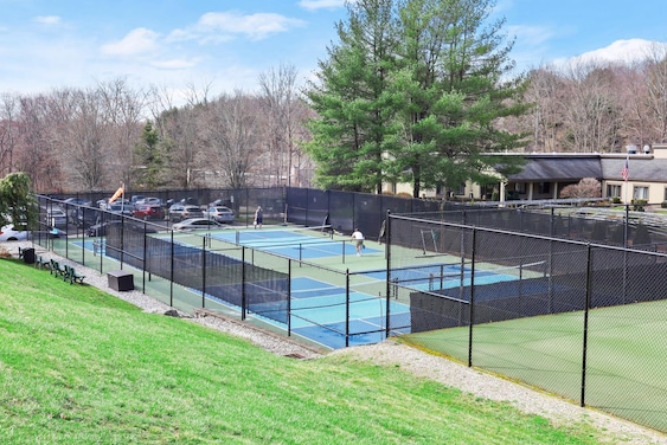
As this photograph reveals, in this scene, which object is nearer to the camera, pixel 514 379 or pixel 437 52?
pixel 514 379

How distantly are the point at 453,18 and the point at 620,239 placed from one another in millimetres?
24133

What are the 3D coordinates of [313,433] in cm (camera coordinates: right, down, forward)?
(-24, 252, 837)

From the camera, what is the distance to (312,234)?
1756 inches

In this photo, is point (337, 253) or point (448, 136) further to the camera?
point (448, 136)

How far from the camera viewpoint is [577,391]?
1303cm

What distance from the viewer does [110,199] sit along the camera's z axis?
45.2 m

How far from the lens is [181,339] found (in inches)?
508

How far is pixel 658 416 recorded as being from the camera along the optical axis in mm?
11878

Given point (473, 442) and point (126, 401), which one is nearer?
point (126, 401)

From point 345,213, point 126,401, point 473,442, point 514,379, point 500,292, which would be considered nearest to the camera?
point 126,401

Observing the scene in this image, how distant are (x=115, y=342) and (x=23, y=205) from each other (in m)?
24.0

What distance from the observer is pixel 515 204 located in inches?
1649

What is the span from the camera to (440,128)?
43.7 meters

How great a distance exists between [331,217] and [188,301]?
71.4 ft

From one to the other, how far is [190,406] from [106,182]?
6570 centimetres

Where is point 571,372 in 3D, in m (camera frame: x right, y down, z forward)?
(4.76, 2.99, 14.09)

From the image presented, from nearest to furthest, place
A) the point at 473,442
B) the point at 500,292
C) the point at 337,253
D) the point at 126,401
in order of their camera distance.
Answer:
the point at 126,401 → the point at 473,442 → the point at 500,292 → the point at 337,253

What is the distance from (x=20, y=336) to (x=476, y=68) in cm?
4147

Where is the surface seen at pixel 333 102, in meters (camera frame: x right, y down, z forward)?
(0.00, -7.94, 46.64)

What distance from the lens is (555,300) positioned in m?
20.0

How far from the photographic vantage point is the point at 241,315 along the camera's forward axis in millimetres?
21630

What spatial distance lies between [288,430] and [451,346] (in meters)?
8.12
